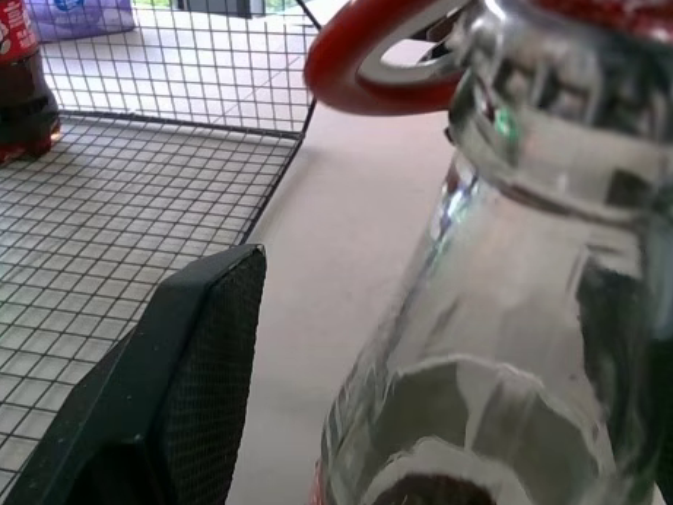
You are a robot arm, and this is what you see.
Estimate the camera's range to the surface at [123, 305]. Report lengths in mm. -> Roughly 270 millimeters.
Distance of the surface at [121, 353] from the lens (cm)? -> Looks like 6.9 centimeters.
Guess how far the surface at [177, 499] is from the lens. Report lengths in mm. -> That's 66 millimeters.
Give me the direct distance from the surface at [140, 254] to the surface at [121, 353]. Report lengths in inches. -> I'd say 9.6 inches.
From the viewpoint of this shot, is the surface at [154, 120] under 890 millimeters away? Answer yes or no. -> Yes.
